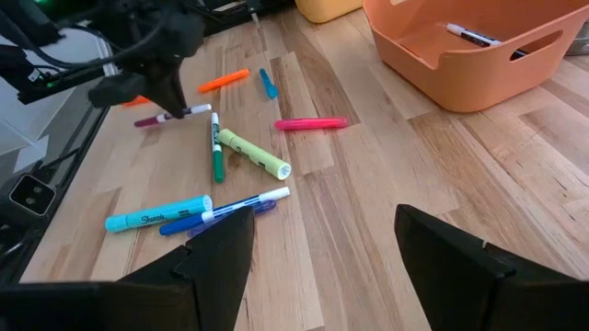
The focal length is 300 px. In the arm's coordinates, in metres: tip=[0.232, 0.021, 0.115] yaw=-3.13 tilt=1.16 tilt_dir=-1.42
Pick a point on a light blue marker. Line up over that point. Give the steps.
Light blue marker: at (170, 211)
Going straight down, the gripper lands at: (376, 326)
Gap right in the image: about -0.188 m
Gap up in the image: about 0.118 m
Image right, in the arm's axes = (cos(yaw), sin(yaw)) = (cos(-3.13), sin(-3.13)) = (-1.000, -0.012)
Image up, in the arm's axes = (-sin(yaw), cos(yaw)) = (0.012, -1.000)
Move = gap right * image right + gap up * image up = -0.188 * (-1.000, -0.012) + 0.118 * (0.012, -1.000) = (0.189, -0.116) m
New position = tip + move = (0.232, 0.021) + (0.189, -0.116) = (0.421, -0.095) m
Distance to move = sqrt(0.189^2 + (-0.116)^2) = 0.222 m
Lined up before the move (within 0.02 m)? 0.222 >= 0.02, so no
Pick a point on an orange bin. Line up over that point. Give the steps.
Orange bin: at (469, 76)
Going straight down, the gripper lands at: (376, 326)
Gap right in the image: about 0.118 m
Gap up in the image: about 0.174 m
Image right, in the arm's axes = (cos(yaw), sin(yaw)) = (cos(-3.13), sin(-3.13)) = (-1.000, -0.012)
Image up, in the arm's axes = (-sin(yaw), cos(yaw)) = (0.012, -1.000)
Move = gap right * image right + gap up * image up = 0.118 * (-1.000, -0.012) + 0.174 * (0.012, -1.000) = (-0.116, -0.175) m
New position = tip + move = (0.232, 0.021) + (-0.116, -0.175) = (0.116, -0.154) m
Distance to move = sqrt((-0.116)^2 + (-0.175)^2) = 0.210 m
Lined up before the move (within 0.02 m)? 0.210 >= 0.02, so no
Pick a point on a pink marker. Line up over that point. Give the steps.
Pink marker: at (338, 122)
Going straight down, the gripper lands at: (376, 326)
Gap right in the image: about -0.006 m
Gap up in the image: about 0.211 m
Image right, in the arm's axes = (cos(yaw), sin(yaw)) = (cos(-3.13), sin(-3.13)) = (-1.000, -0.012)
Image up, in the arm's axes = (-sin(yaw), cos(yaw)) = (0.012, -1.000)
Move = gap right * image right + gap up * image up = -0.006 * (-1.000, -0.012) + 0.211 * (0.012, -1.000) = (0.009, -0.211) m
New position = tip + move = (0.232, 0.021) + (0.009, -0.211) = (0.241, -0.190) m
Distance to move = sqrt(0.009^2 + (-0.211)^2) = 0.211 m
Lined up before the move (within 0.02 m)? 0.211 >= 0.02, so no
